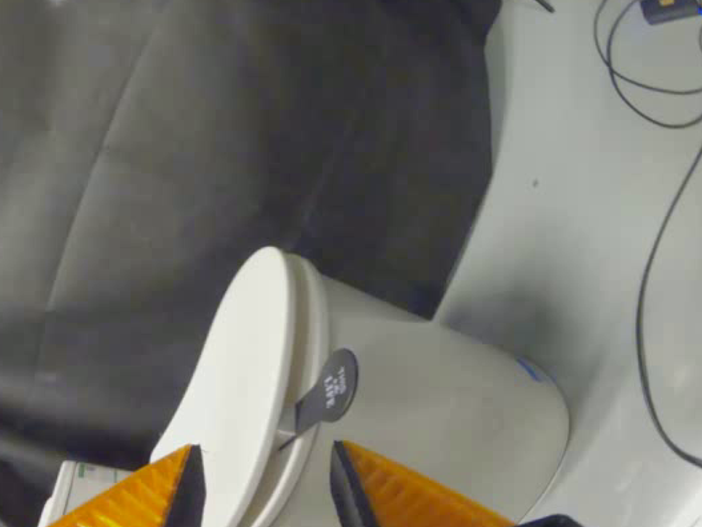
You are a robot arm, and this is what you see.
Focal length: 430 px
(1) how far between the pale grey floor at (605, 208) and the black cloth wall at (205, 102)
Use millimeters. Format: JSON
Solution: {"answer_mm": 536}
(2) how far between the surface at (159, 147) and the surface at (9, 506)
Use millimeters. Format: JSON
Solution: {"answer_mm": 709}
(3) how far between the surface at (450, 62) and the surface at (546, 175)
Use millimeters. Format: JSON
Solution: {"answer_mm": 261}
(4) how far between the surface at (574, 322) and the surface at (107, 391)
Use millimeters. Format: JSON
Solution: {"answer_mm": 700}
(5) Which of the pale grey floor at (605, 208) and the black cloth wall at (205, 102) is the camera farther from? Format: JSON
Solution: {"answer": "black cloth wall"}
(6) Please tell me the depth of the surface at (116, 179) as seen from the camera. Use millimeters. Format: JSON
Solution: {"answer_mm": 516}
